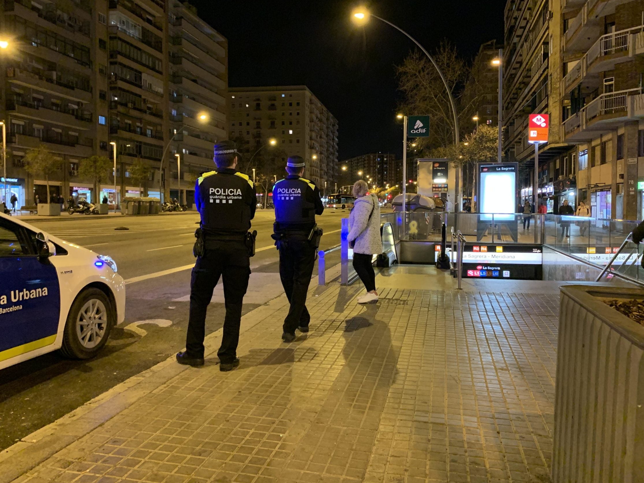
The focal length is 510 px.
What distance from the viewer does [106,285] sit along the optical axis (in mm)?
5320

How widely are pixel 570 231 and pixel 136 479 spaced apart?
12915mm

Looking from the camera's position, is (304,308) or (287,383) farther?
(304,308)

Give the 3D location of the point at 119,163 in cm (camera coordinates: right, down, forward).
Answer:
(-2526, -979, 6309)

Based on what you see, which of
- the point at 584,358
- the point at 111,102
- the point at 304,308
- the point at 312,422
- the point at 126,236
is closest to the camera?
the point at 584,358

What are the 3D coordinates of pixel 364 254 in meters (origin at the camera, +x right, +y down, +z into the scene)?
(0.63, 0.19, 7.46)

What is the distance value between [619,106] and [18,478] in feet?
102

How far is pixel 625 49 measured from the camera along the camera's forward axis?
26574 mm

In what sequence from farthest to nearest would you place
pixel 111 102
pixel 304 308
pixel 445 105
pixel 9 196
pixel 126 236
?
pixel 111 102 → pixel 9 196 → pixel 445 105 → pixel 126 236 → pixel 304 308

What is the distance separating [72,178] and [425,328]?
2268 inches

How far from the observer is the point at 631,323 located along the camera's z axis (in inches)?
77.8

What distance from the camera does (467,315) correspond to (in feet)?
22.6

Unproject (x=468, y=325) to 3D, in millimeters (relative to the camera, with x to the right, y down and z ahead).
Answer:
(1840, 1053, 6338)

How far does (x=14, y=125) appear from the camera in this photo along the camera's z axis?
47.5 m

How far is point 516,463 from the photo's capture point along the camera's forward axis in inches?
119

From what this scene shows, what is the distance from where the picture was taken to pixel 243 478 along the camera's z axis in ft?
9.33

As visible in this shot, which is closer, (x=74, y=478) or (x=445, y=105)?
(x=74, y=478)

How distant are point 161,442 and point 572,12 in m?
40.9

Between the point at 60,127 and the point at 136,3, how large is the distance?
22998 mm

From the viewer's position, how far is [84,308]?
16.3ft

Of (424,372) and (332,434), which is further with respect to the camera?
(424,372)

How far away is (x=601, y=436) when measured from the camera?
6.73 feet

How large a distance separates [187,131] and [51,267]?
79419mm
